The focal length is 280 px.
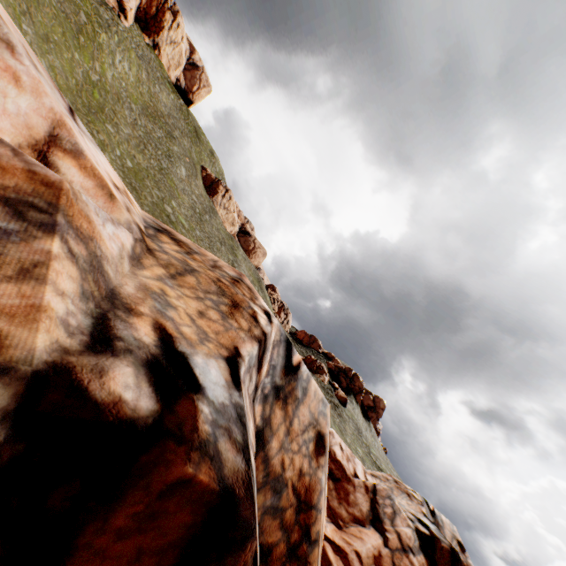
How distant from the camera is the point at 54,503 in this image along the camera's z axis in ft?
6.28

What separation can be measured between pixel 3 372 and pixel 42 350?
234 mm

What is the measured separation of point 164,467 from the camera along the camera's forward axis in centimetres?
232

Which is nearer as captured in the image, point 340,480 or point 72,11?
point 340,480

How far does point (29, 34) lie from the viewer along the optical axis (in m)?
18.4

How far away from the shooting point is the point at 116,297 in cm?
306

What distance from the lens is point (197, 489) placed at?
2445mm

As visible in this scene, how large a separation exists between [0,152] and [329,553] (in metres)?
12.7

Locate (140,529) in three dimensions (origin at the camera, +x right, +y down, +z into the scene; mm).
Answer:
(-1096, 1890, 2172)

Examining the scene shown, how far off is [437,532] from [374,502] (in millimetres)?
3503

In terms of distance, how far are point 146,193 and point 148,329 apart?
30010 millimetres

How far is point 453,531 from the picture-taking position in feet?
52.2

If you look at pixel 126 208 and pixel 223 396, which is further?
pixel 126 208

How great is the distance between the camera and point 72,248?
2559mm

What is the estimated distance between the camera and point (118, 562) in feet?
6.79

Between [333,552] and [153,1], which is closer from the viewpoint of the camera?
[333,552]

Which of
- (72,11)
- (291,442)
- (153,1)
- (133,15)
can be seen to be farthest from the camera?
(153,1)

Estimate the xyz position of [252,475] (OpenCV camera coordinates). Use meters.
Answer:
(-0.33, 2.11, 3.10)

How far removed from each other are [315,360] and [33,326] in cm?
6127

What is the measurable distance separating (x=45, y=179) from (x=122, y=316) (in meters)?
1.41

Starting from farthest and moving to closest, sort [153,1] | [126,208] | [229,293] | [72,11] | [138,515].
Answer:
[153,1] → [72,11] → [229,293] → [126,208] → [138,515]

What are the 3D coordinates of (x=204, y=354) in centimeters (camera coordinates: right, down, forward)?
(-98, 89, 353)

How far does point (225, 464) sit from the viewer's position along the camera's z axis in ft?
9.03
